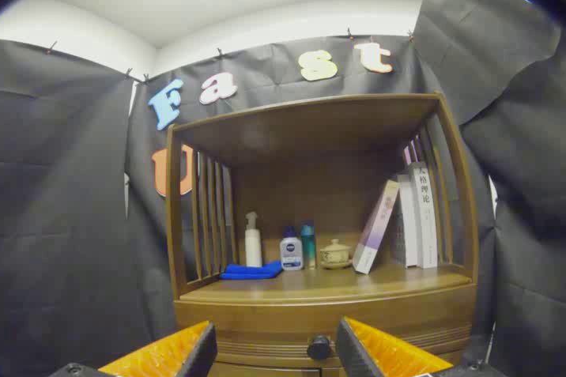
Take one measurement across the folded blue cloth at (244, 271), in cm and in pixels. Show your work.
Physical span ≈ 15.9 cm
Opposite edges: (221, 273), (282, 269)
Span in pixels = √((282 − 221)² + (273 − 269)²) = 61 px
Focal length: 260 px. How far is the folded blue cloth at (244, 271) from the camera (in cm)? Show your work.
Distance = focal length × physical span / span in pixels = 260 × 15.9 / 61 = 67.8 cm
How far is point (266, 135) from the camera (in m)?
0.563
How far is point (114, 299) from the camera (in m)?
1.009
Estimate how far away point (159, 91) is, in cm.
129.0
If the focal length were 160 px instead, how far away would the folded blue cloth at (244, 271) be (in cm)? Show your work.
Distance = focal length × physical span / span in pixels = 160 × 15.9 / 61 = 41.7 cm
